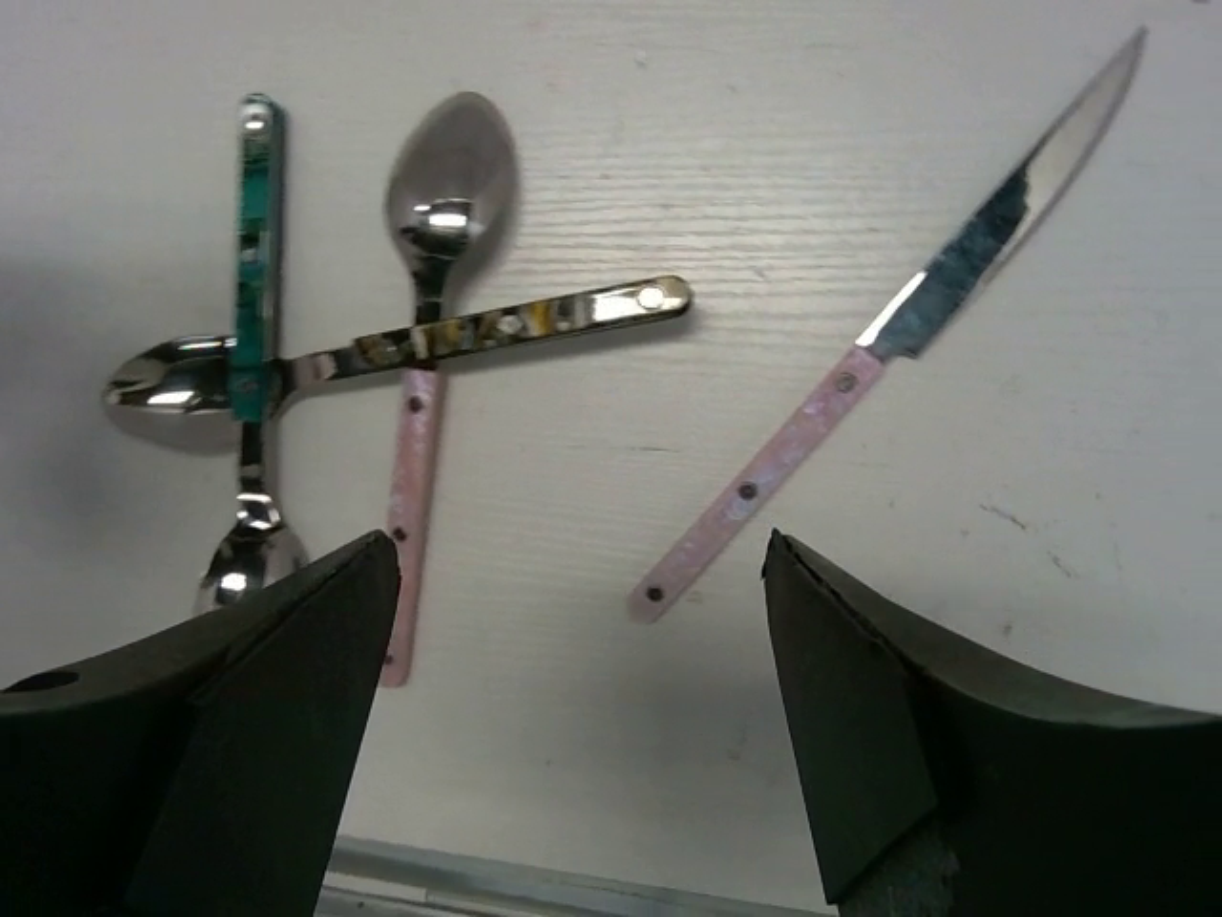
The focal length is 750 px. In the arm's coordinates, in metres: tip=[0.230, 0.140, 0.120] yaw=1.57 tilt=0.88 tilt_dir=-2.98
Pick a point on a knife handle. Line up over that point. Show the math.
Knife handle: at (764, 478)
Spot straight below the gripper: (653, 510)
Gap right in the picture ≈ 0.036 m
Gap up in the picture ≈ 0.012 m
Picture right, in the arm's axes = (cos(yaw), sin(yaw)) = (cos(1.57), sin(1.57)) = (0.001, 1.000)
Picture up, in the arm's axes = (-sin(yaw), cos(yaw)) = (-1.000, 0.001)
Move = gap right × picture right + gap up × picture up = 0.036 × (0.001, 1.000) + 0.012 × (-1.000, 0.001) = (-0.012, 0.036) m
Goal = tip + move = (0.230, 0.140) + (-0.012, 0.036) = (0.218, 0.176) m
Length of the move = √((-0.012)² + 0.036²) = 0.038 m
Lined up already (within 0.02 m)? 0.038 ≥ 0.02, so no
